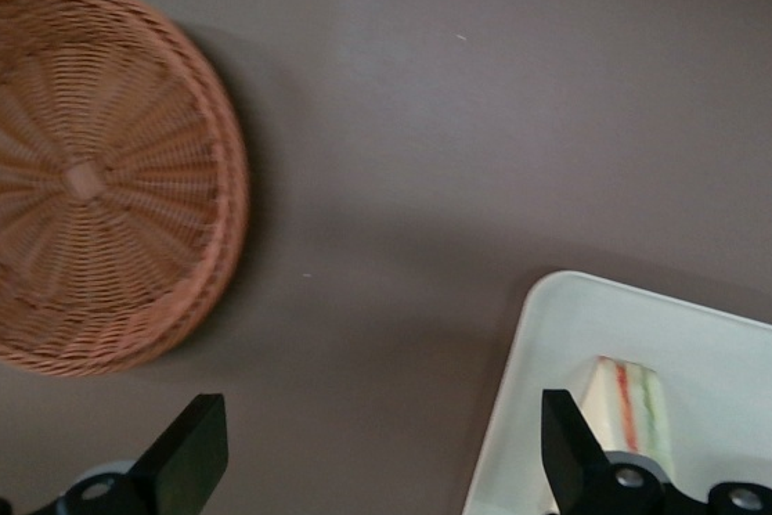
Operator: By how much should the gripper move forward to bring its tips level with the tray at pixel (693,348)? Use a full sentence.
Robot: For the fingertips to be even with the tray at pixel (693,348), the arm must advance 23.0 cm.
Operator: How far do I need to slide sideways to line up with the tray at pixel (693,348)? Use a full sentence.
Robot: Taken left-right from the claw, the tray at pixel (693,348) is located 22.2 cm to the right.
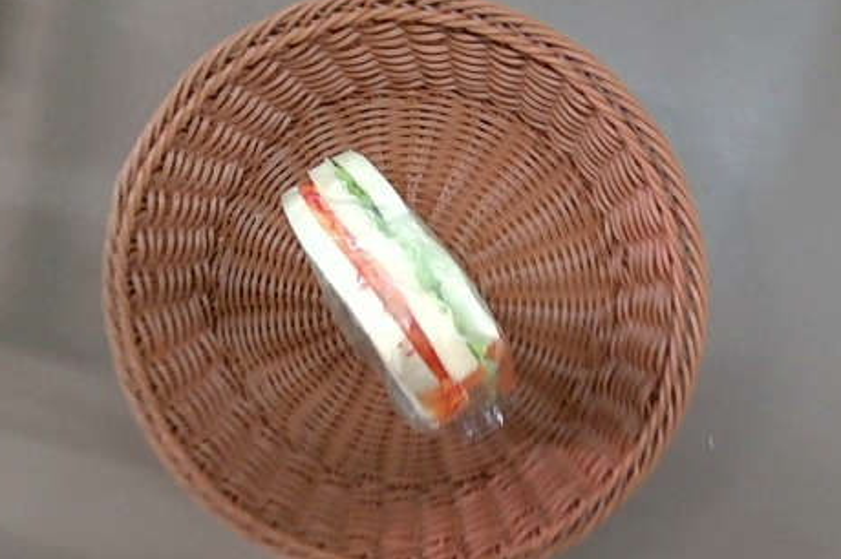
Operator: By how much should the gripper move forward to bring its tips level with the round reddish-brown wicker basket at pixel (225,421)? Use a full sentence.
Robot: For the fingertips to be even with the round reddish-brown wicker basket at pixel (225,421), the arm must advance 21.6 cm.
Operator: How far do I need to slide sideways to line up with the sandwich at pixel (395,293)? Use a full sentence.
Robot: Taken left-right from the claw, the sandwich at pixel (395,293) is located 2.4 cm to the left.
